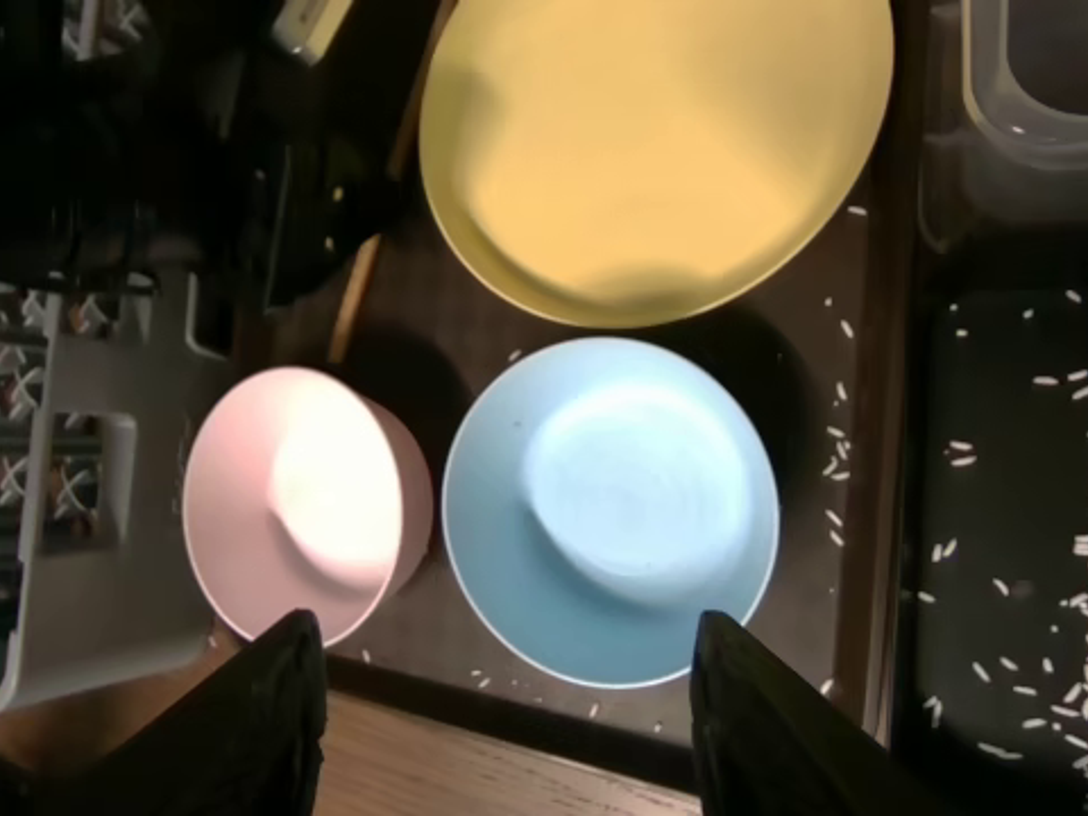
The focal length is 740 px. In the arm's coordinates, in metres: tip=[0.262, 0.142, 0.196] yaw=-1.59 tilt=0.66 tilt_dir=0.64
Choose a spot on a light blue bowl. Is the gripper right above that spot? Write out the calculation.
Light blue bowl: at (608, 506)
Going straight down, the gripper lands at: (731, 538)
Gap right in the picture ~ -0.047 m
Gap up in the picture ~ 0.010 m
Picture right, in the arm's axes = (cos(yaw), sin(yaw)) = (cos(-1.59), sin(-1.59)) = (-0.019, -1.000)
Picture up, in the arm's axes = (-sin(yaw), cos(yaw)) = (1.000, -0.019)
Move = gap right * picture right + gap up * picture up = -0.047 * (-0.019, -1.000) + 0.010 * (1.000, -0.019) = (0.011, 0.047) m
New position = tip + move = (0.262, 0.142) + (0.011, 0.047) = (0.273, 0.189) m
Distance to move = sqrt(0.011**2 + 0.047**2) = 0.048 m
Lined up (within 0.02 m)? 0.048 >= 0.02, so no
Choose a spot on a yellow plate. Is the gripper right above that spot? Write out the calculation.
Yellow plate: at (649, 128)
Going straight down, the gripper lands at: (731, 538)
Gap right in the picture ~ -0.029 m
Gap up in the picture ~ 0.162 m
Picture right, in the arm's axes = (cos(yaw), sin(yaw)) = (cos(-1.59), sin(-1.59)) = (-0.019, -1.000)
Picture up, in the arm's axes = (-sin(yaw), cos(yaw)) = (1.000, -0.019)
Move = gap right * picture right + gap up * picture up = -0.029 * (-0.019, -1.000) + 0.162 * (1.000, -0.019) = (0.163, 0.026) m
New position = tip + move = (0.262, 0.142) + (0.163, 0.026) = (0.425, 0.168) m
Distance to move = sqrt(0.163**2 + 0.026**2) = 0.165 m
Lined up (within 0.02 m)? 0.165 >= 0.02, so no
